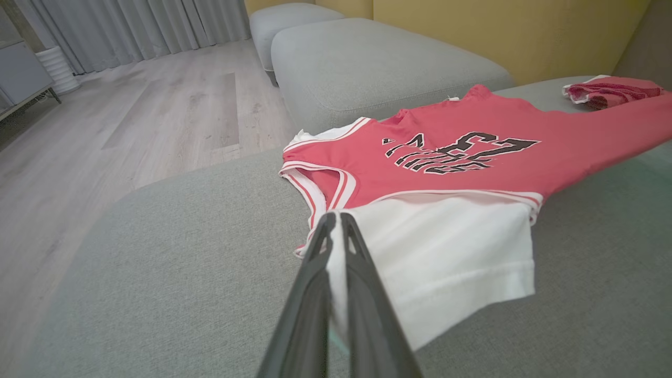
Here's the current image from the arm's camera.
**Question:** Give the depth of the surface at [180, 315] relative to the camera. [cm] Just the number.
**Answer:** 22.0

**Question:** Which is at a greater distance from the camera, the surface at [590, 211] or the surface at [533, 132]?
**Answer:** surface at [533, 132]

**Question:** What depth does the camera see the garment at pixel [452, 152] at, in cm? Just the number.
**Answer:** 31.6

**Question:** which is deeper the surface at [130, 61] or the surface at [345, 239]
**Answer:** surface at [130, 61]

